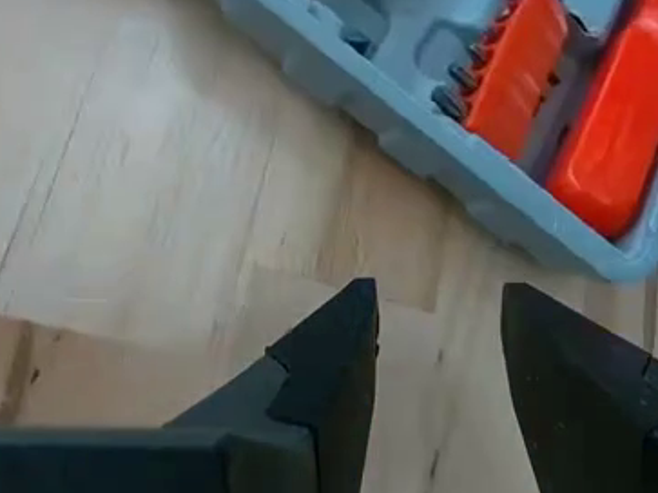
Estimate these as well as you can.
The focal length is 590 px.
The Euclidean distance from the gripper fingertips to the red-handled screwdriver seen at 624,86 is 8.0 centimeters.
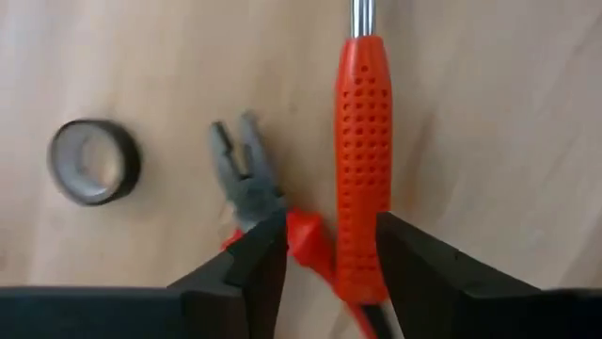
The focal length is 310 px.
The Euclidean distance from the gripper fingertips to the red handle seen at 362,179 is 2.4 centimeters.
